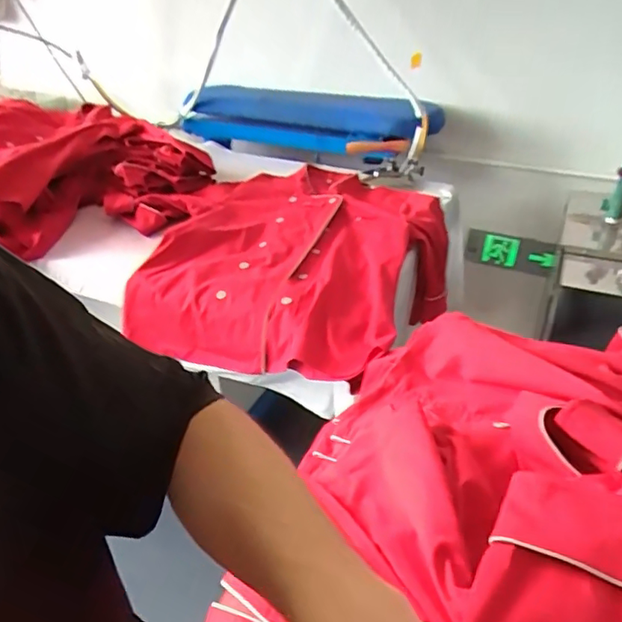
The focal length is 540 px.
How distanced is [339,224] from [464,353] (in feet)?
1.990

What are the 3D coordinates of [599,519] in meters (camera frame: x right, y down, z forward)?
(0.211, 0.153, 0.399)

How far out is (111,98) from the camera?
172.5cm

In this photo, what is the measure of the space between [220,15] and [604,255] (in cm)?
115.4

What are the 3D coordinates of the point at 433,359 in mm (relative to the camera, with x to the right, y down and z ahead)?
(170, 67, 753)

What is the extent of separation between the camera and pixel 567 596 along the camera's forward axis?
36.8 centimetres

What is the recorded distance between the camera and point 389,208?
1325mm

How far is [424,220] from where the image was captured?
128.5 centimetres

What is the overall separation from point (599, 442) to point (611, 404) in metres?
0.085

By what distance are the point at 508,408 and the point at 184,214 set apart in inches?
35.66

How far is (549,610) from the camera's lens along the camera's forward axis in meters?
0.363

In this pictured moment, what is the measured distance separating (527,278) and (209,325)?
1219 millimetres

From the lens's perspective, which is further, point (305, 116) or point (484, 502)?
point (305, 116)

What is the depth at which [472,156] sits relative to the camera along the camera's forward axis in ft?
4.994

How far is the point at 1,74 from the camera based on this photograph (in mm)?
1983

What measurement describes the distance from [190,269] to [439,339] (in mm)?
566

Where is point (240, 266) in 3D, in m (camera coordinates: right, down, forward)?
(-0.149, -0.094, 1.147)

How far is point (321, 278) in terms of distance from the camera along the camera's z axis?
1.091m

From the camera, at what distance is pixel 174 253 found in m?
1.182

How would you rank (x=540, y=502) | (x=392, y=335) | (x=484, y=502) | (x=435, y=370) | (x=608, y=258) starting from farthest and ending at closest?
1. (x=608, y=258)
2. (x=392, y=335)
3. (x=435, y=370)
4. (x=484, y=502)
5. (x=540, y=502)

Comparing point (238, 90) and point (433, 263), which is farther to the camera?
point (238, 90)

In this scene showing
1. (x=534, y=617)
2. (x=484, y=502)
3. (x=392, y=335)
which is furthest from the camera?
(x=392, y=335)

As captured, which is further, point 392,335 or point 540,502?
point 392,335
